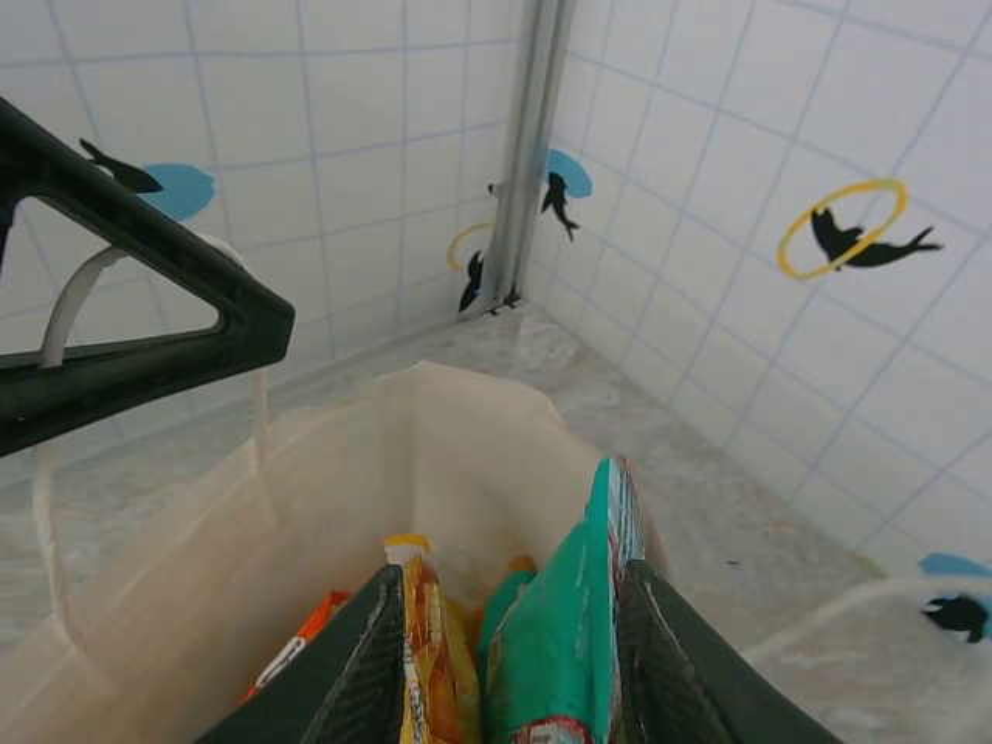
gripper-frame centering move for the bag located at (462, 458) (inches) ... 1 to the left, 3 down
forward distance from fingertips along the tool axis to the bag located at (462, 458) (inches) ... 7
